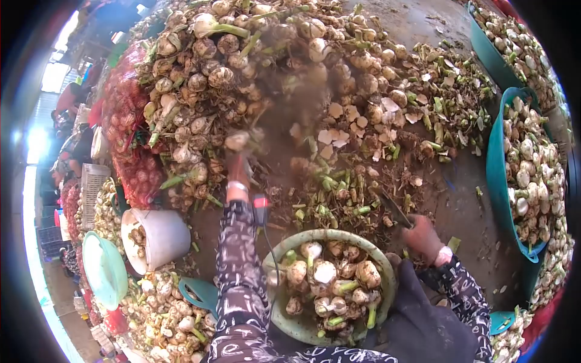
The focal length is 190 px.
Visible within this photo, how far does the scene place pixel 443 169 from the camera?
419mm

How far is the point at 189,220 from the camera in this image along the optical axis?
2.176 feet

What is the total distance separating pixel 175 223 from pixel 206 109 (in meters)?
0.420

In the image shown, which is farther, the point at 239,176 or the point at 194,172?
the point at 194,172

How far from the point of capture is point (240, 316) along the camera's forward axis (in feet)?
0.674

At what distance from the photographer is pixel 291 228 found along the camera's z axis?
21.17 inches

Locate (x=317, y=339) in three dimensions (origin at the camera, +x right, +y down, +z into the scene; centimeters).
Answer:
(6.3, 42.6, 41.5)

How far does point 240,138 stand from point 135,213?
1.514 ft

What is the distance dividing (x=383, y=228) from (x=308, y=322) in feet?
1.163

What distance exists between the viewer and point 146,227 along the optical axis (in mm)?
461

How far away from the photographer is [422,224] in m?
0.324

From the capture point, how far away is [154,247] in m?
0.469

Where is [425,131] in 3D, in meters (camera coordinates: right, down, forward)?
(0.387, -0.183, 0.438)

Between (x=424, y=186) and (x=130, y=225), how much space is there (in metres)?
1.034

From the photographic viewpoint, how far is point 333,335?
1.353 ft

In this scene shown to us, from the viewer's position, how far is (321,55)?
321mm

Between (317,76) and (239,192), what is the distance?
33.0 centimetres

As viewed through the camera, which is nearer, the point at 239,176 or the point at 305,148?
the point at 239,176

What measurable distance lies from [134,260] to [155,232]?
0.752ft

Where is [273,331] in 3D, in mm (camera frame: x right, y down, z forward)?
(-62, 393, 418)
